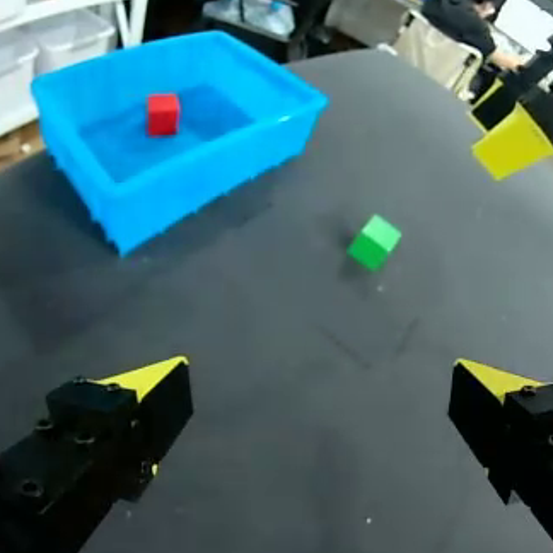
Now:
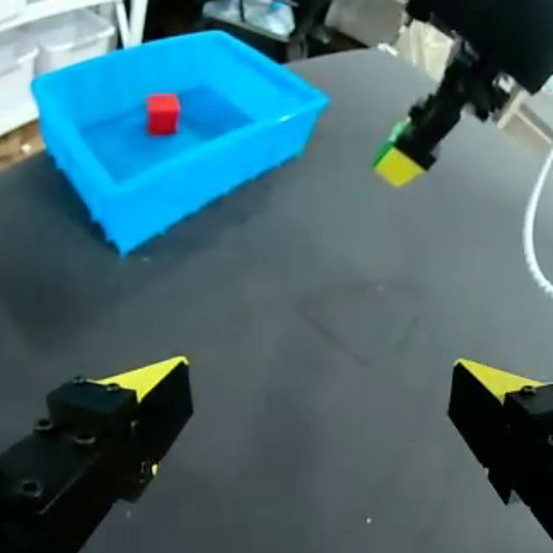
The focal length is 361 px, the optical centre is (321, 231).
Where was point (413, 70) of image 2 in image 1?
[415, 71]
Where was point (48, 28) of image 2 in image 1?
[48, 28]
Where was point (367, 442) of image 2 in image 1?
[368, 443]
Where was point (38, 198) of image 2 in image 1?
[38, 199]
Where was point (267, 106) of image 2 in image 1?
[267, 106]
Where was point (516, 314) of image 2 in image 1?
[517, 315]
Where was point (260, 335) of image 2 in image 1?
[261, 336]
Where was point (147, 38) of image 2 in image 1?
[147, 38]
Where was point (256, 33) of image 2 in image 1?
[256, 33]
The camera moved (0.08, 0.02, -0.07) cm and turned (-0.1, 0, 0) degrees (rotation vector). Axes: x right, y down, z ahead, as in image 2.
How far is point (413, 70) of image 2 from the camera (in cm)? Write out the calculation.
In image 1: (415, 71)
Lens distortion: too large to triangulate
Depth by eye ≈ 73.6 cm
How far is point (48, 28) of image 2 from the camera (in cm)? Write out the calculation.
In image 1: (48, 28)
Lens distortion: too large to triangulate
Depth by eye ≈ 98.2 cm
